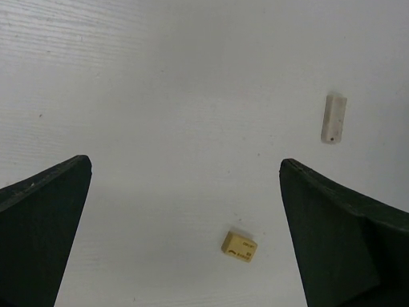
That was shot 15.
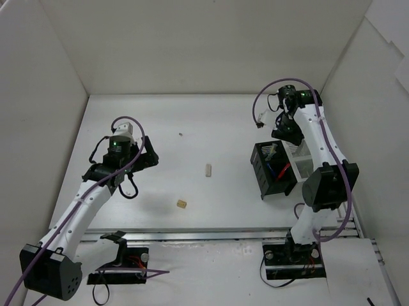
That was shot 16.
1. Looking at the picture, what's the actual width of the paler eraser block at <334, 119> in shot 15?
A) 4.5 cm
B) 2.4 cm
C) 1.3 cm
B
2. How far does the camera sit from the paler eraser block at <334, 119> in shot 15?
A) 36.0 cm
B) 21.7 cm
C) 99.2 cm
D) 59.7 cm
A
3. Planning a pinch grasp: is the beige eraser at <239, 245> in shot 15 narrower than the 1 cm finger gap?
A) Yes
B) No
B
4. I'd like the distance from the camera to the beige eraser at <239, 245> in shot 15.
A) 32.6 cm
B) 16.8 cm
A
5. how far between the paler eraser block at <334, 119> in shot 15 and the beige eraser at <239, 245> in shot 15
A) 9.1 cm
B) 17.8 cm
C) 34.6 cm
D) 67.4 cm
B
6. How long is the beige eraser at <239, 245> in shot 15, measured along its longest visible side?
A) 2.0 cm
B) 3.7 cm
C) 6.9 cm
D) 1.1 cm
B
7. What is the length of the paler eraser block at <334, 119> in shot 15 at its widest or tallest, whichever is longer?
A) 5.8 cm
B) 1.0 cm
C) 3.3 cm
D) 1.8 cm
A
